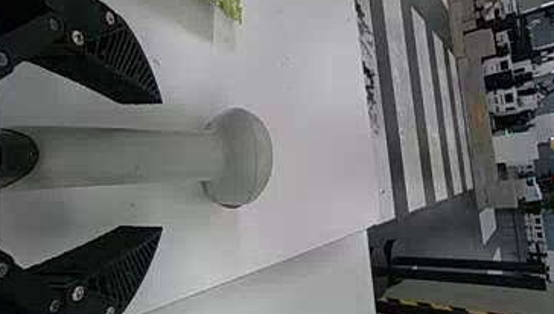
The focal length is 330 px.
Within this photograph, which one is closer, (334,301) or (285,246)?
(285,246)

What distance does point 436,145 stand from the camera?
3.900m

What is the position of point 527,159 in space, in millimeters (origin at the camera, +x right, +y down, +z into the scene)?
(5471, 54, 7290)

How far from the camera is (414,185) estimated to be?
311.8 centimetres

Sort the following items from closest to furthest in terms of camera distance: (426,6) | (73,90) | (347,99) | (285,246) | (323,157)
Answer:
(73,90) < (285,246) < (323,157) < (347,99) < (426,6)

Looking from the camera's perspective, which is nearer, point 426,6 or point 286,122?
point 286,122

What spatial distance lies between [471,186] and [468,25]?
284.7 centimetres

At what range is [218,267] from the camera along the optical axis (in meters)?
0.265

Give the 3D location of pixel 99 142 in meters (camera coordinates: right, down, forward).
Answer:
(-0.082, -0.007, 0.150)

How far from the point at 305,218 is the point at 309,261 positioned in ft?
0.329

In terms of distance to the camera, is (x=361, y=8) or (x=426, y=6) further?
(x=426, y=6)

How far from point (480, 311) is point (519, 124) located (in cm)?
847.6

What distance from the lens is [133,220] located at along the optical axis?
0.215 m

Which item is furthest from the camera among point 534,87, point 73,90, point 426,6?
point 534,87

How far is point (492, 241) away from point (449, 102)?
11.056ft

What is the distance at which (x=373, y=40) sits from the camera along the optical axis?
9.000 feet

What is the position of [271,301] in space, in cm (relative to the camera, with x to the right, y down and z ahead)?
(-0.6, 16.1, 36.5)

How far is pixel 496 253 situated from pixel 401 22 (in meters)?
5.683

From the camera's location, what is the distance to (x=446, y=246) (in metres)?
3.778

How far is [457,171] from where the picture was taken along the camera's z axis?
4.678 m

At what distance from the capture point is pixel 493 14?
682.7cm

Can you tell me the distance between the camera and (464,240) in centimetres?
452.4

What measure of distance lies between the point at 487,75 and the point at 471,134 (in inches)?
116.69
